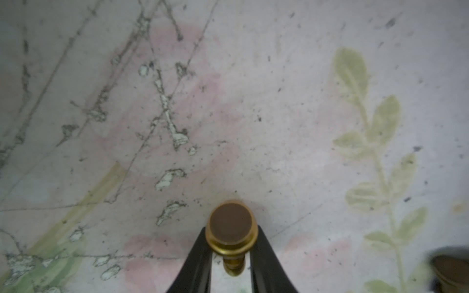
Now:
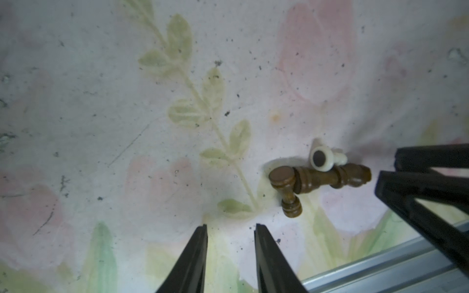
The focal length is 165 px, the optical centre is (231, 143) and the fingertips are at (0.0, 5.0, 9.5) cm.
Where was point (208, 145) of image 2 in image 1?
[375, 228]
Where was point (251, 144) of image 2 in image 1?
[421, 231]
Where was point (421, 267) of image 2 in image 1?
out of view
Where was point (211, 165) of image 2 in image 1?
[371, 247]
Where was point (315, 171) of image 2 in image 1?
out of view
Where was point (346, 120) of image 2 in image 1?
out of view
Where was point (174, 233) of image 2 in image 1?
out of view
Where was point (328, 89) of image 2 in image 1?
out of view
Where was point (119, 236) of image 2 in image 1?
out of view
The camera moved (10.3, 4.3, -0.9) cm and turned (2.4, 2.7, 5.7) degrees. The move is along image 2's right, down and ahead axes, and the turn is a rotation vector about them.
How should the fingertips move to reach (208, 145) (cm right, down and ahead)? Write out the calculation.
Same point in image 1: (375, 228)
Lens distortion: small
With the camera's turn undone = (375, 228) rotated by (-2.4, -2.7, -5.7) degrees = (372, 219)
Shift in x = 372 - 208 = 164 px
Pixels from centre = 372 - 231 = 141 px
Depth = (focal length × move right - pixels from centre × move ahead) / shift = (165 × 10.3 - 141 × (-0.9)) / 164 = (1699.5 - (-126.9)) / 164 = 1826.4 / 164 = 11.1 cm
Right of the camera = (x - centre x) × depth / focal length = (208 - 231) × 11.1 / 165 = -1.5 cm
Down from the camera = (y - centre y) × depth / focal length = (145 - 143) × 11.1 / 165 = 0.1 cm
Offset = (right, down, depth) - fingertips = (-1.5, 0.1, 11.1) - (0.0, 5.0, 9.5) = (-1.5, -4.9, 1.6) cm
If I closed now, would that point be between the fingertips? no
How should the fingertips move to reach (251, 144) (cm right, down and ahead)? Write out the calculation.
Same point in image 1: (421, 231)
Lens distortion: small
With the camera's turn undone = (421, 231) rotated by (-2.4, -2.7, -5.7) degrees = (415, 217)
Shift in x = 415 - 251 = 164 px
Pixels from centre = 415 - 231 = 184 px
Depth = (focal length × move right - pixels from centre × move ahead) / shift = (165 × 10.3 - 184 × (-0.9)) / 164 = (1699.5 - (-165.6)) / 164 = 1865.1 / 164 = 11.4 cm
Right of the camera = (x - centre x) × depth / focal length = (251 - 231) × 11.4 / 165 = 1.4 cm
Down from the camera = (y - centre y) × depth / focal length = (144 - 143) × 11.4 / 165 = 0.1 cm
Offset = (right, down, depth) - fingertips = (1.4, 0.1, 11.4) - (0.0, 5.0, 9.5) = (1.4, -4.9, 1.9) cm
If I closed now, would that point be between the fingertips? no
